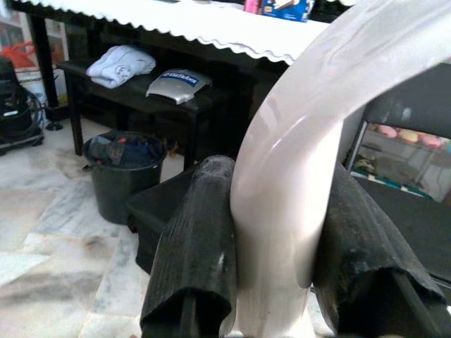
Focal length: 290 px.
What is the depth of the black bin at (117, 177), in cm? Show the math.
True size ≈ 23.5 cm
Edges: (94, 184), (162, 166)
Size in pixels = √((162 − 94)² + (184 − 166)²) = 70 px
Depth = focal length × true size / size in pixels = 290 × 23.5 / 70 = 97.4 cm
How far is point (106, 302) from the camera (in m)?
0.786
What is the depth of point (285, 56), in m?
0.864
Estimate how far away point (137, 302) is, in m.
0.799
